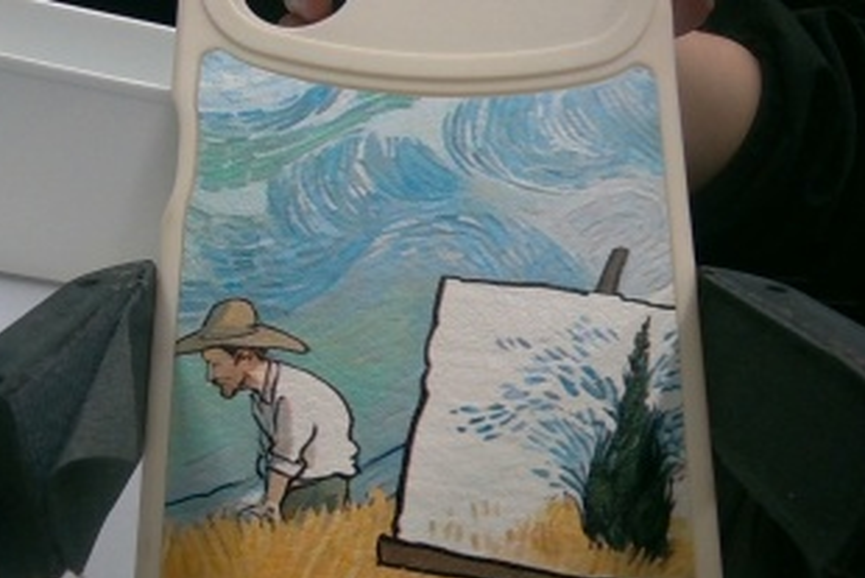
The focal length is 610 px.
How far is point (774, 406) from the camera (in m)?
0.074
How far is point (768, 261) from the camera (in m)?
0.293
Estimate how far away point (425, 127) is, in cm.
9.0
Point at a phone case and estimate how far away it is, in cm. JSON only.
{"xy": [428, 484], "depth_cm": 7.9}
